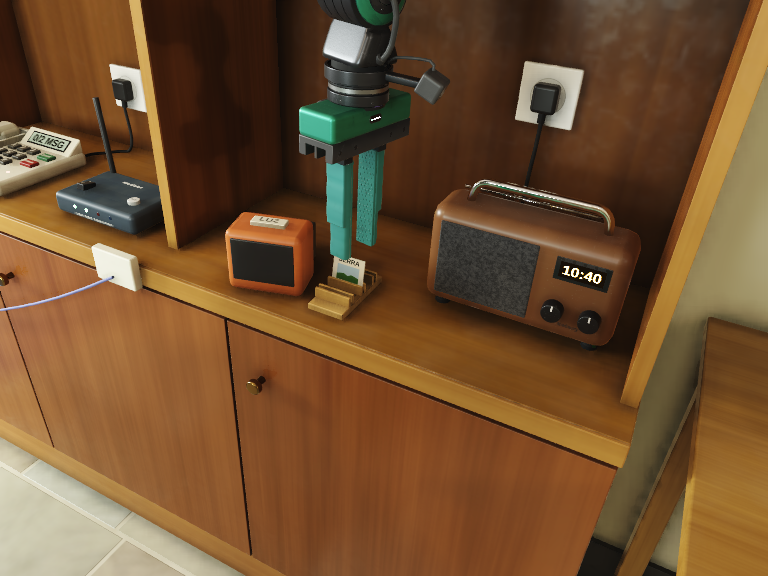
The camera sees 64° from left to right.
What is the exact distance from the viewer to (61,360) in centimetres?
117.9

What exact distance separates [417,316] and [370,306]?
68 mm

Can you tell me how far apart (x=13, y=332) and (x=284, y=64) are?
0.76 m

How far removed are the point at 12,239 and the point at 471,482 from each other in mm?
867

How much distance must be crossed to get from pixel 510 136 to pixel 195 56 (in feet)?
1.57

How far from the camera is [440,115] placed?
96.3 cm

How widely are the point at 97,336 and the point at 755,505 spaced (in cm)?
100.4

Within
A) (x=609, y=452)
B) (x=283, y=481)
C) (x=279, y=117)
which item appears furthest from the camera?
(x=279, y=117)

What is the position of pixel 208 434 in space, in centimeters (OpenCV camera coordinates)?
(-30.4, 25.4, 105.6)

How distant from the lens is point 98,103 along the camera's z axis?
3.438 ft

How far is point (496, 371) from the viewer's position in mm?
756

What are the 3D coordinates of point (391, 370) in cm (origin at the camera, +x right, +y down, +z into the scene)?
(1.0, 10.5, 77.3)

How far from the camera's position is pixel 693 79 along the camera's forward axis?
0.78 metres

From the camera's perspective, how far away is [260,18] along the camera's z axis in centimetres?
97.9

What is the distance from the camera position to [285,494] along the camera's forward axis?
1.03 m

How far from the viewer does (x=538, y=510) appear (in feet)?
2.54

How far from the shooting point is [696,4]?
0.74m

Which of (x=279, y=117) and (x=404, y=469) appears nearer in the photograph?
(x=404, y=469)

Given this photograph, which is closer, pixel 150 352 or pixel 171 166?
pixel 171 166

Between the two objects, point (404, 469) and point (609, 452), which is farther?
point (404, 469)

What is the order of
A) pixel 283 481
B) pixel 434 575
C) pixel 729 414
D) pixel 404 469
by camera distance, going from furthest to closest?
pixel 283 481 > pixel 434 575 > pixel 404 469 > pixel 729 414

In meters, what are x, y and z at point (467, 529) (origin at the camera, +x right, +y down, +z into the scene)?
(0.117, 0.339, 0.855)

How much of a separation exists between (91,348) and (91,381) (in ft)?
0.31
